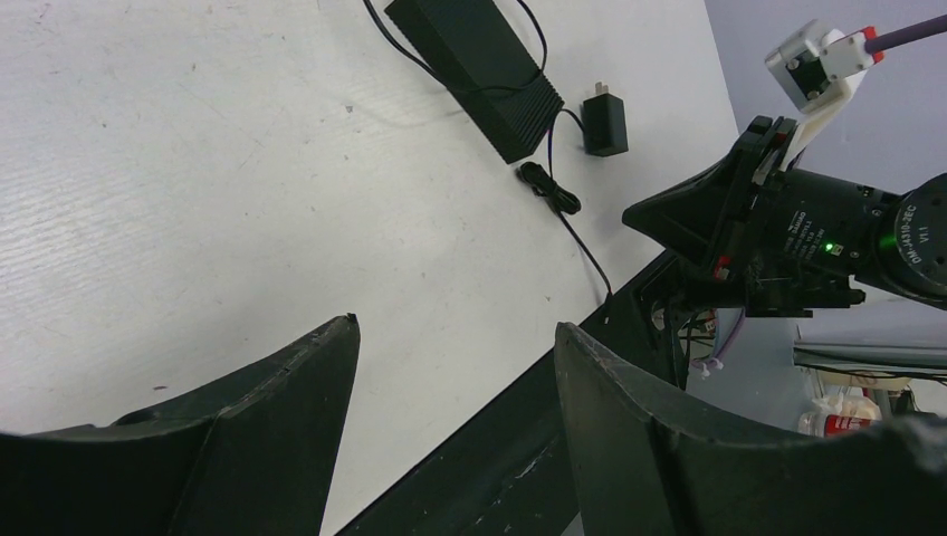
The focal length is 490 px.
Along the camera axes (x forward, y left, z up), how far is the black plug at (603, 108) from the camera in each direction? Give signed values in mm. (430, -119, 147)
